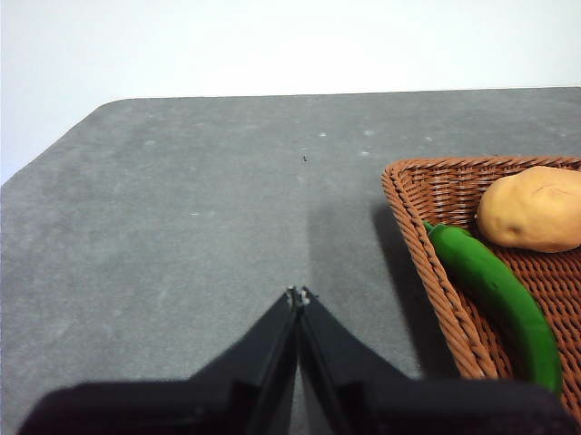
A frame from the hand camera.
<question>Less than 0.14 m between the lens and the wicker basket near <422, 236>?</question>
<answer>nope</answer>
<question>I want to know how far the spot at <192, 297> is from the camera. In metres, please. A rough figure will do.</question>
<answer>roughly 0.31 m</answer>
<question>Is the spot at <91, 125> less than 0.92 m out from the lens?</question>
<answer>yep</answer>
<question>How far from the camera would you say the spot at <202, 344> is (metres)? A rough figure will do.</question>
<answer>roughly 0.27 m</answer>
